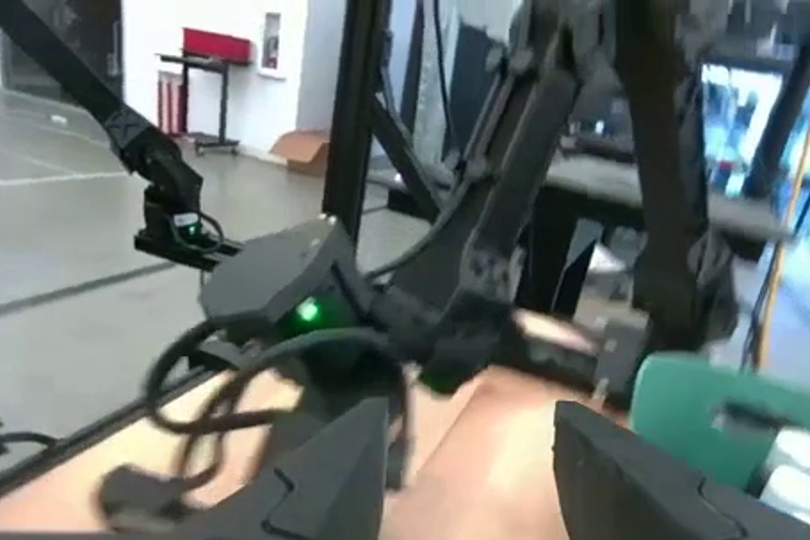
For the TCP to aim directly at the bottles seen at [796, 482], the required in-plane correction is 0.185 m right and 0.128 m down.
Depth-wise, along the approach, the bottles seen at [796, 482] lies in front of the fingers by 0.157 m.
